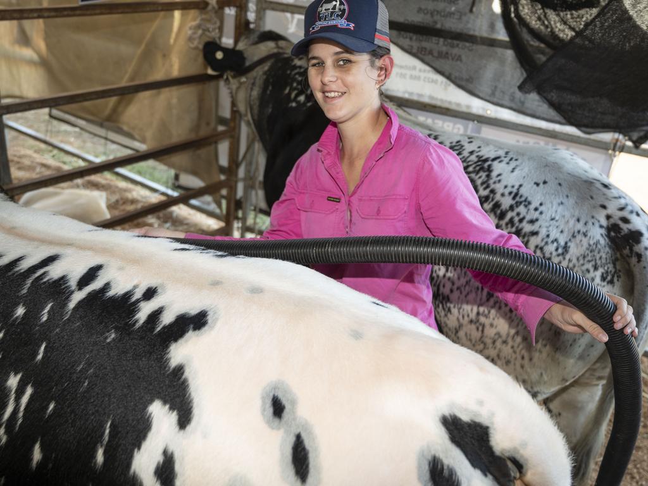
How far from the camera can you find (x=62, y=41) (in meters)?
4.09

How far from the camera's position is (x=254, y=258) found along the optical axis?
1.08 m

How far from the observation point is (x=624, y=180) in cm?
308

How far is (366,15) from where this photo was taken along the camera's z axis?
1.41 m

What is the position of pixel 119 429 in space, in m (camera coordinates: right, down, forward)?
(-0.33, 0.30, 0.91)

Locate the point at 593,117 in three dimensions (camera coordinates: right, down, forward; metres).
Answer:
(1.36, -0.63, 2.82)

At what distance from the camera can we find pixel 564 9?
8.71 ft

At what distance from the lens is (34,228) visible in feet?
4.18

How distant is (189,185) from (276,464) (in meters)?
4.29

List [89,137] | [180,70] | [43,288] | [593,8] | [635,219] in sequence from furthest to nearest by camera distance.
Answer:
[89,137], [180,70], [593,8], [635,219], [43,288]

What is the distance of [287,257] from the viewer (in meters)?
1.33

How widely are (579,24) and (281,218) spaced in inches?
72.6

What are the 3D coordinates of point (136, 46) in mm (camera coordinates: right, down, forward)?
(-1312, -1374, 3922)

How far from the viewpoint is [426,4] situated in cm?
311

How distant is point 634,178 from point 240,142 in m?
2.62

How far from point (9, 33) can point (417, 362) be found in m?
4.64

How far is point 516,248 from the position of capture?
4.34ft

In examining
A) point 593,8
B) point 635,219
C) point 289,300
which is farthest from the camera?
point 593,8

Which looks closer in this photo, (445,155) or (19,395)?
(19,395)

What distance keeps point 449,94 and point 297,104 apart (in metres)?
0.89

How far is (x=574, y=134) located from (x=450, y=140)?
0.91 meters

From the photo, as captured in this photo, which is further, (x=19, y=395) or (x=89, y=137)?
(x=89, y=137)
